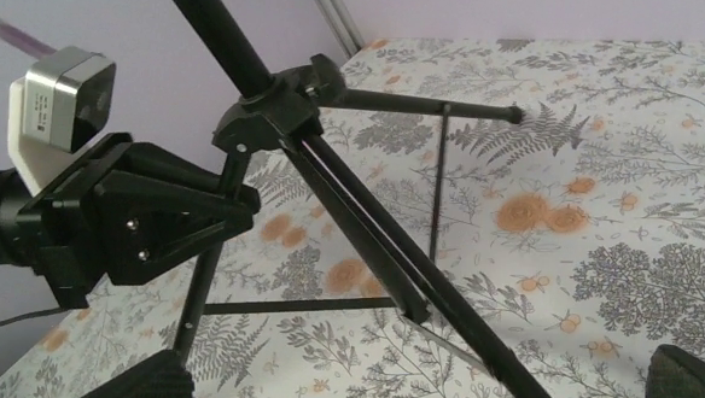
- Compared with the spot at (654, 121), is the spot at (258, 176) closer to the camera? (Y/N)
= N.
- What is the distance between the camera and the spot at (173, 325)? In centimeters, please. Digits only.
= 57.3
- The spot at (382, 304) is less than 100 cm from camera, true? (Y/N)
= Y.
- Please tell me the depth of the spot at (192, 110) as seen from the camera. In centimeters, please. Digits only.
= 78.4
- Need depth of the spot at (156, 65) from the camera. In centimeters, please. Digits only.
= 74.2
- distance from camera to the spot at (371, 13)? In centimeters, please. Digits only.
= 84.1
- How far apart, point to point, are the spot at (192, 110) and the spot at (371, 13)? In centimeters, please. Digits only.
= 31.8
